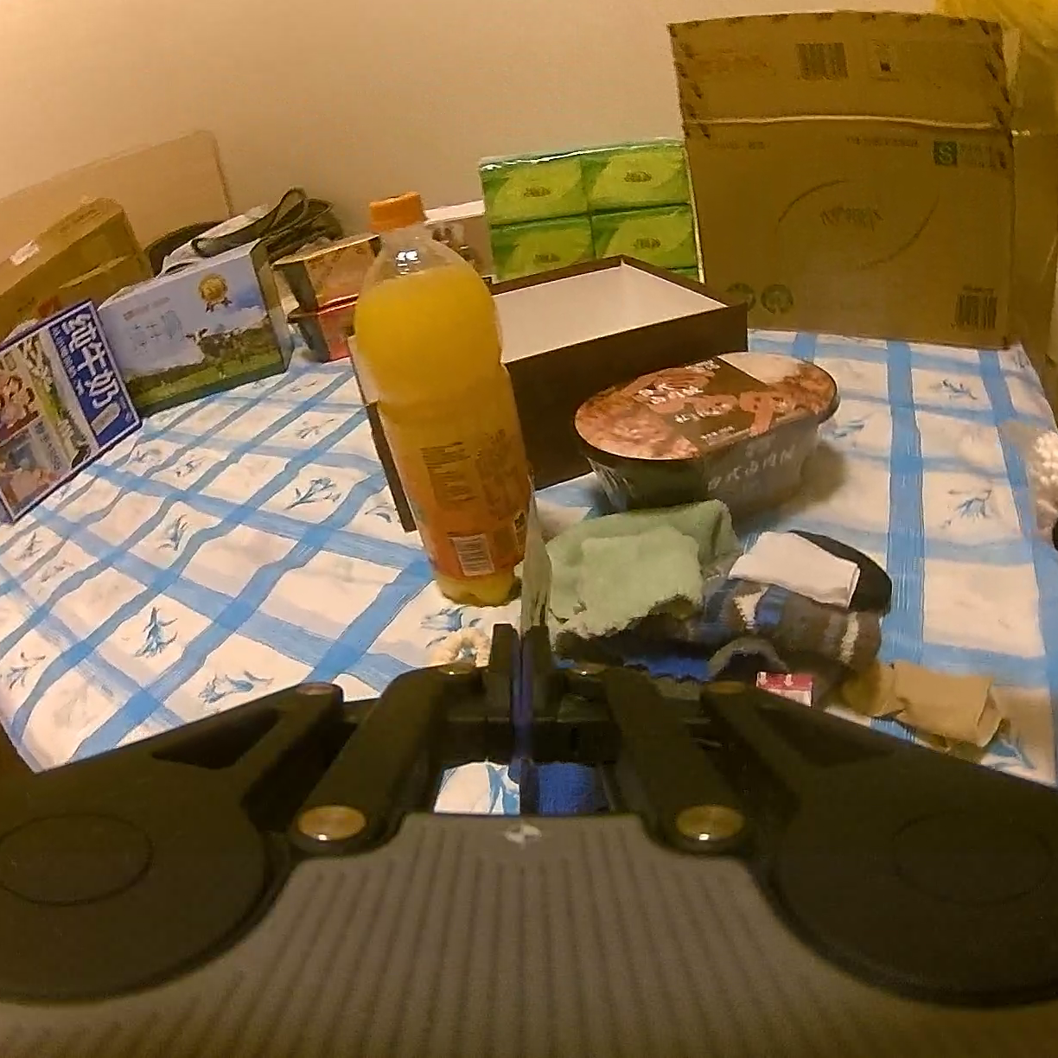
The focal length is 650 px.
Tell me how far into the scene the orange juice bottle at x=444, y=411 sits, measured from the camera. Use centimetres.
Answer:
About 37.7 cm from the camera.
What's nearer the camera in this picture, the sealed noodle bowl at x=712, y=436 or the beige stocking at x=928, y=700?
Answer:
Going with the beige stocking.
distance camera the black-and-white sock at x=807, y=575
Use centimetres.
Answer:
Approximately 35.3 cm.
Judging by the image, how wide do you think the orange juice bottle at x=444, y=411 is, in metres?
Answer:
roughly 0.088 m
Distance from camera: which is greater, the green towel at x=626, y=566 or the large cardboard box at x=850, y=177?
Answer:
It would be the large cardboard box.
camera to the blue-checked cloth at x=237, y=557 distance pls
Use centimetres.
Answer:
Roughly 54.5 cm from the viewpoint.
